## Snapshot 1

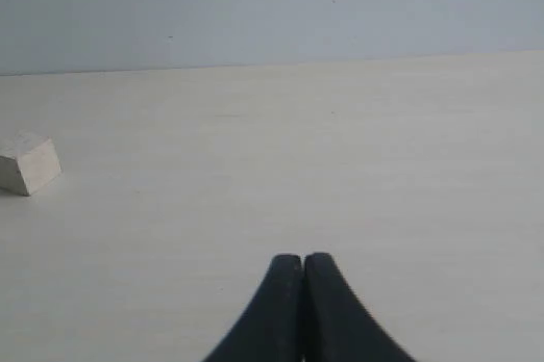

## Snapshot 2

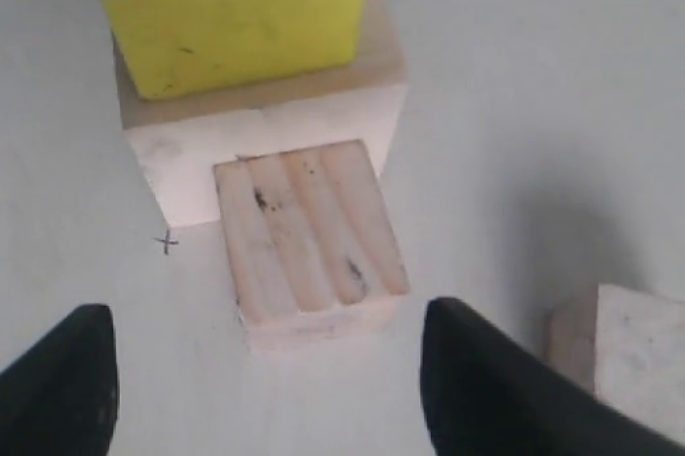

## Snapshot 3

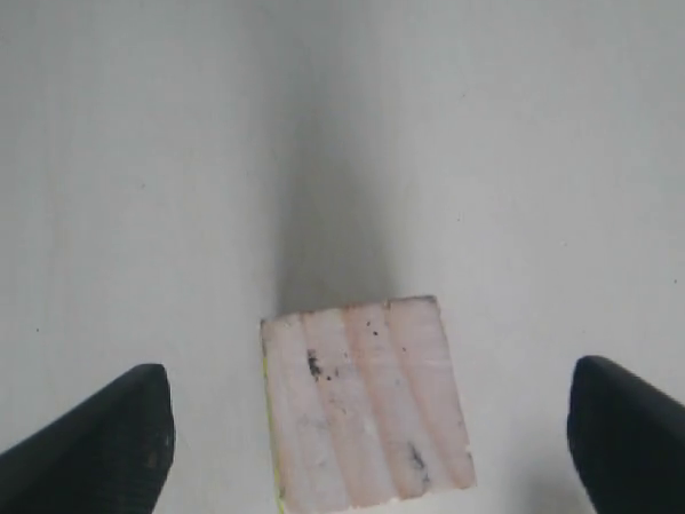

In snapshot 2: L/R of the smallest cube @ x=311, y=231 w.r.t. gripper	right
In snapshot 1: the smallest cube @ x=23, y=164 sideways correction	22.8 centimetres left
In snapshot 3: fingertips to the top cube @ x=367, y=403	2.6 centimetres
